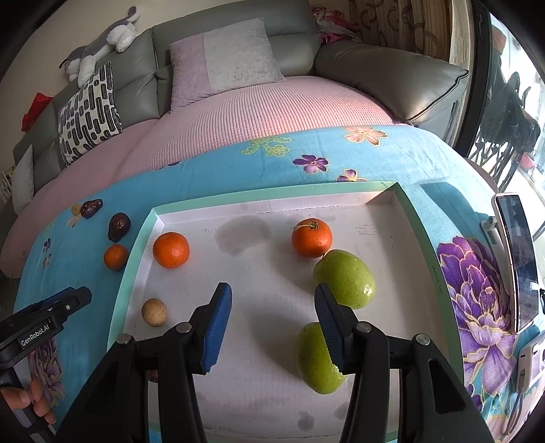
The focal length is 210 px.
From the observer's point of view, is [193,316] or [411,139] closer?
[193,316]

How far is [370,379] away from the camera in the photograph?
0.049 meters

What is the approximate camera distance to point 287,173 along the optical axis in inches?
10.49

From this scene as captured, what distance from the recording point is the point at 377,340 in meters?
0.065

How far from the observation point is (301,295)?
0.556 ft

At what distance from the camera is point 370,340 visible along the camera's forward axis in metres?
0.066

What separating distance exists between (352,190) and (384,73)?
0.470 meters

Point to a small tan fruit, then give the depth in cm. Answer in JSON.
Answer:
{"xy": [154, 312], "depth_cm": 15.4}

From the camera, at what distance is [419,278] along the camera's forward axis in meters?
0.154

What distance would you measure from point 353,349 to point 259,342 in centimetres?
10.1

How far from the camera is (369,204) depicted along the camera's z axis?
217 millimetres

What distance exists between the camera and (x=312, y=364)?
0.358 ft

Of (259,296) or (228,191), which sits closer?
(259,296)

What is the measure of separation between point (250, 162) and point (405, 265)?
243 mm

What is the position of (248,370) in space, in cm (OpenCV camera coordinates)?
(-1.8, 10.6, 13.7)

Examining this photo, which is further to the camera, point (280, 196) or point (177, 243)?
point (280, 196)

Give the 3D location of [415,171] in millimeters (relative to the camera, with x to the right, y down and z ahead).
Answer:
(208, -91, 239)

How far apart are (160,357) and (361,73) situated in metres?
0.726
